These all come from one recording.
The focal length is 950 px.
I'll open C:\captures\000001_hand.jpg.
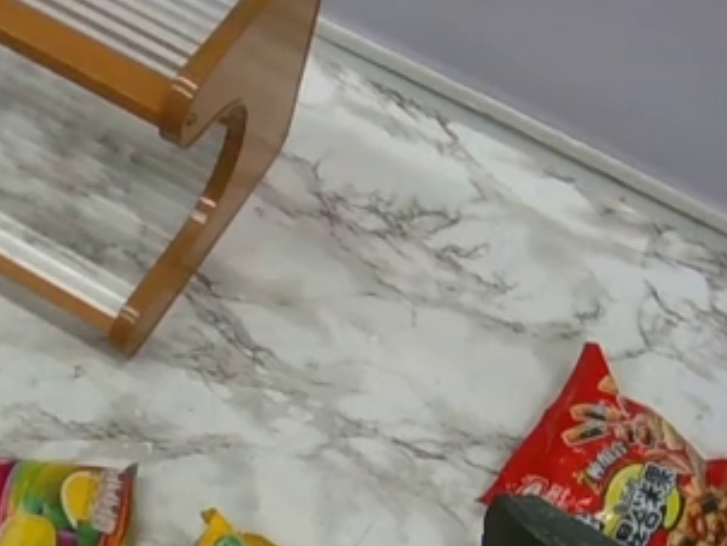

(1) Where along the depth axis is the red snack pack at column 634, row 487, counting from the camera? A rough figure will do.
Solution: 49 centimeters
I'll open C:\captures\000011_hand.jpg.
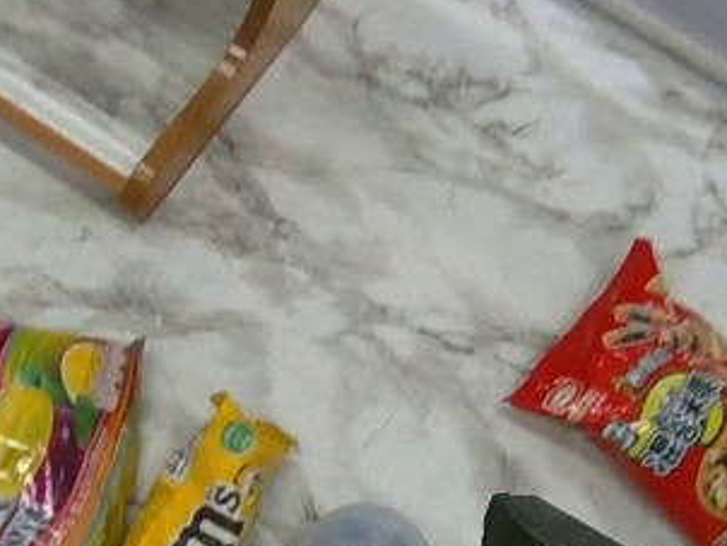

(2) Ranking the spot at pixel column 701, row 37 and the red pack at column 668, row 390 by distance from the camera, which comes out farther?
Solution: the spot at pixel column 701, row 37
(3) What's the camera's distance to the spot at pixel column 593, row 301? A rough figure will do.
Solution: 53 centimeters
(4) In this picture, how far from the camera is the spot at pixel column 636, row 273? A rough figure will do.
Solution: 50 centimeters
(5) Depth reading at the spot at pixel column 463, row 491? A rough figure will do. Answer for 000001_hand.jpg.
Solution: 52 centimeters
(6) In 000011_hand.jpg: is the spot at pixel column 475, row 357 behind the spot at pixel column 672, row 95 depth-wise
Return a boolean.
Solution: false
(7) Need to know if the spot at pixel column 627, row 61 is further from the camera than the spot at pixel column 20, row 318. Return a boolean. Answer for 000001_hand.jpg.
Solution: true
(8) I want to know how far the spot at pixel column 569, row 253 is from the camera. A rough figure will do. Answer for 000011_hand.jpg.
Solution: 54 centimeters
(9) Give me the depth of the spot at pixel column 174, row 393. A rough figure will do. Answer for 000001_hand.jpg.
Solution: 51 centimeters
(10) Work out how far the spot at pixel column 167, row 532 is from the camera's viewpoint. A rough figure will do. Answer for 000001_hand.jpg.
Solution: 47 centimeters
